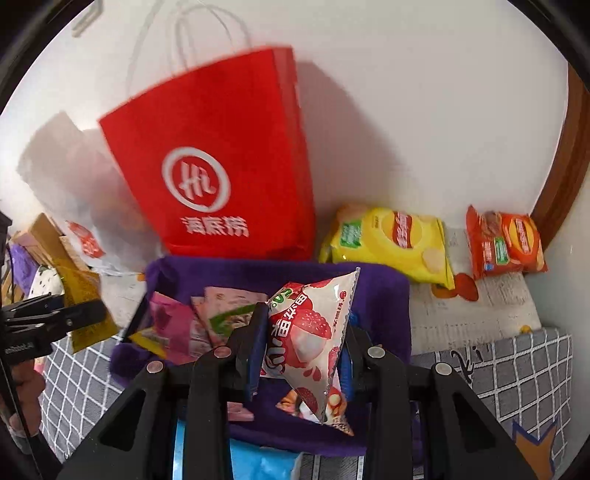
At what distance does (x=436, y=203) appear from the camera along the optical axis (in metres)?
0.319

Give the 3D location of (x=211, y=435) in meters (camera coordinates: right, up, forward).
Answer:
(-0.023, -0.048, 0.042)

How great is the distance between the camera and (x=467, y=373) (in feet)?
0.584

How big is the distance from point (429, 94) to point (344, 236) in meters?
0.223

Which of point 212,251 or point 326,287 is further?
point 212,251

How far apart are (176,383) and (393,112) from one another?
0.322m

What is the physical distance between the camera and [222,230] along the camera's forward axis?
27.1cm

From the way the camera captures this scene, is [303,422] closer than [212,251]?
Yes

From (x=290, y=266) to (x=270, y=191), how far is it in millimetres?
103

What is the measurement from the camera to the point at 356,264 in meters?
0.270

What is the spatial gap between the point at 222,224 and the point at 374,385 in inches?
9.57

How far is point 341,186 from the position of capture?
325mm

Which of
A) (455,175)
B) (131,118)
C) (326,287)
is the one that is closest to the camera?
(326,287)

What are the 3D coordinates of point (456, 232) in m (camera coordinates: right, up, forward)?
(0.278, 0.035, 0.337)

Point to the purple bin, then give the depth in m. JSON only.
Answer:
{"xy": [379, 280], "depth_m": 0.250}

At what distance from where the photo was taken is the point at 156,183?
0.740 feet

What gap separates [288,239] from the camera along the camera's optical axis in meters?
0.262

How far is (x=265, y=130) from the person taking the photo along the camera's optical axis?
0.549 feet
